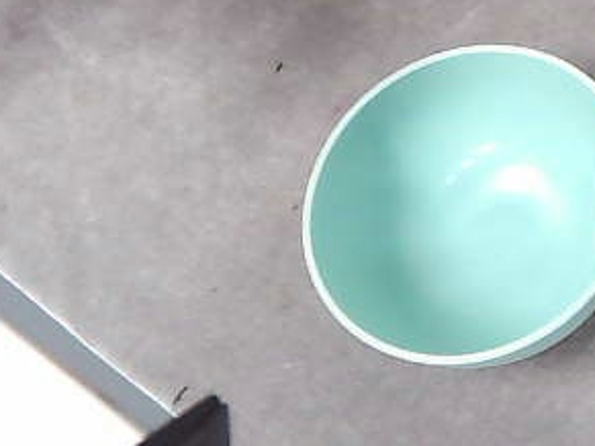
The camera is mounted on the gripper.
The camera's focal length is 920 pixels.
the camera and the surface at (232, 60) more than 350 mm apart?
yes

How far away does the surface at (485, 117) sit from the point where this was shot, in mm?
Around 358 mm.

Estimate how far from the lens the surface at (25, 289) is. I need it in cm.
Around 45.6 cm.

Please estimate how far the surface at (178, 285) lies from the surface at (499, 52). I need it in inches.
I'd say 6.9 in.

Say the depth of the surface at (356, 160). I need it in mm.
Depth: 352 mm.

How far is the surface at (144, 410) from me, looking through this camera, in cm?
Looks like 40.5 cm.

